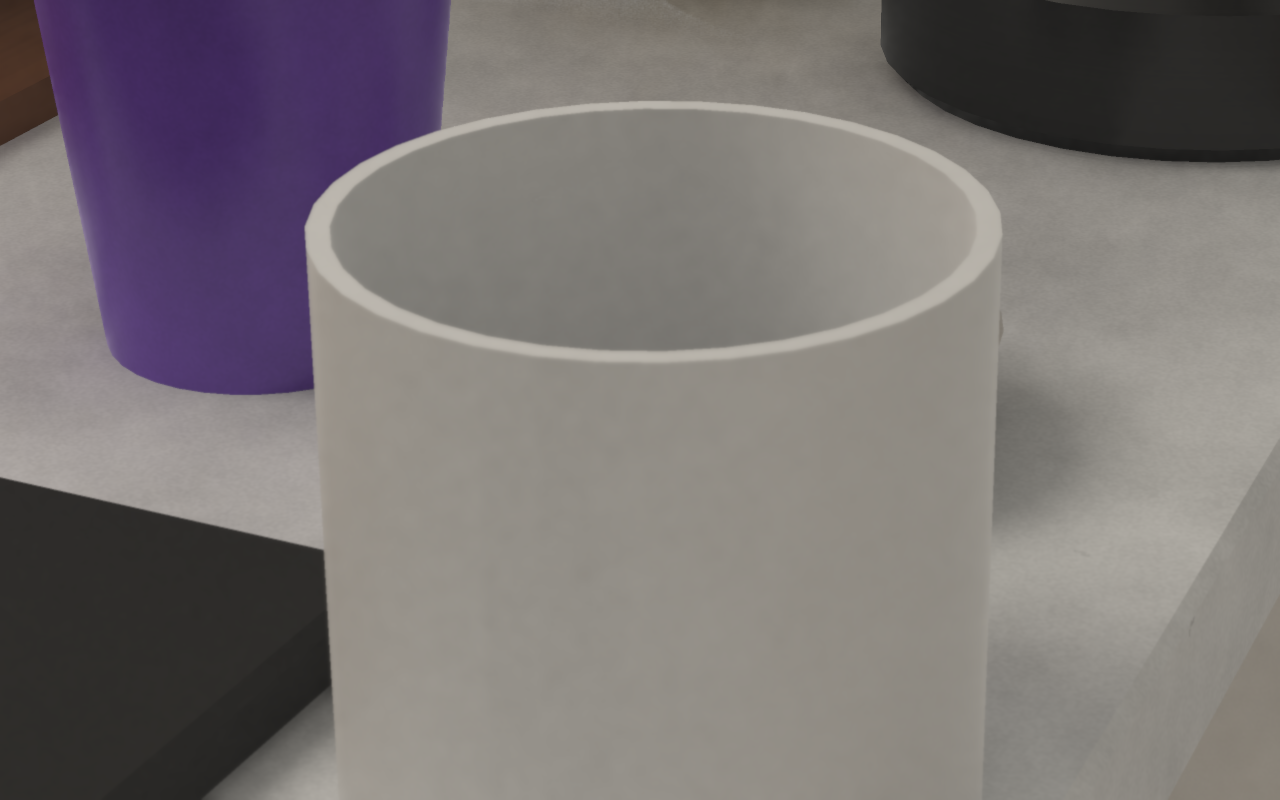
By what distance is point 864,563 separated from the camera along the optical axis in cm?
38.7

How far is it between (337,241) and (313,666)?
2.80 inches

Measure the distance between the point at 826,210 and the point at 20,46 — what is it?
11.63 inches

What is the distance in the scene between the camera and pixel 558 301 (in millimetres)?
451

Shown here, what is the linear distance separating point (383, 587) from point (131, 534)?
0.308 feet

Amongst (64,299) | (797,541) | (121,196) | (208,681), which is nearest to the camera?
(797,541)

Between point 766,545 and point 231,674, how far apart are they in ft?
0.31

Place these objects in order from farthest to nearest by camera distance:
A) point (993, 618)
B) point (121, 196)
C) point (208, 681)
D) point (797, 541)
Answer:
1. point (121, 196)
2. point (993, 618)
3. point (208, 681)
4. point (797, 541)

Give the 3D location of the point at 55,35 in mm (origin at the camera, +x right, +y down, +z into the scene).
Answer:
(-94, -59, 534)

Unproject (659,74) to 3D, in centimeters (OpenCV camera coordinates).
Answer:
(0.4, -6.8, 69.4)

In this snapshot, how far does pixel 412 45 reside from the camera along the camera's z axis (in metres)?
0.54

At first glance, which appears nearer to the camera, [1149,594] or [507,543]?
[507,543]

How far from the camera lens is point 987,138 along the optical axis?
65.7 centimetres

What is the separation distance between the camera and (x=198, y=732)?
0.43 m

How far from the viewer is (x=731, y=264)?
1.474 feet

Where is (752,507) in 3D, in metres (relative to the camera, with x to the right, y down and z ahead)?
(0.013, 0.012, 0.377)

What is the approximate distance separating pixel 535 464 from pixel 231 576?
4.14 inches

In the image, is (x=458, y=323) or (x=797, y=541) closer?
(x=797, y=541)

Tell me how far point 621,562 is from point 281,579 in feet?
0.33

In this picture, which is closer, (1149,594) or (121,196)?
(1149,594)

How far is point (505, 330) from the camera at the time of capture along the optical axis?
44.9 centimetres

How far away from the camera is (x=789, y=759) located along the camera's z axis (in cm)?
39.2

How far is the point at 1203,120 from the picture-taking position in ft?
2.09
